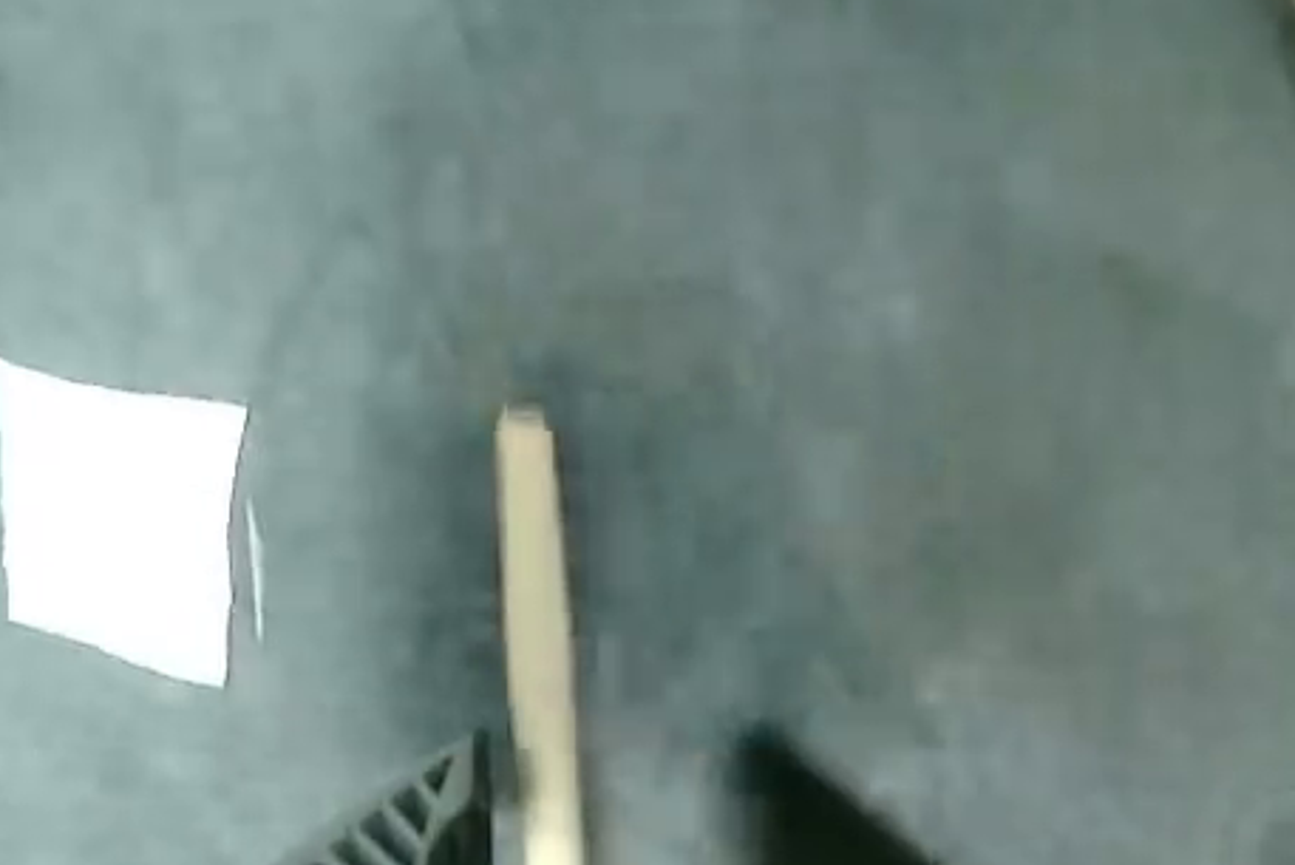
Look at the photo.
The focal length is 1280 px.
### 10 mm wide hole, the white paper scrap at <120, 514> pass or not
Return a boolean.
false

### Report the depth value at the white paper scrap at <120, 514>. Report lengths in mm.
103

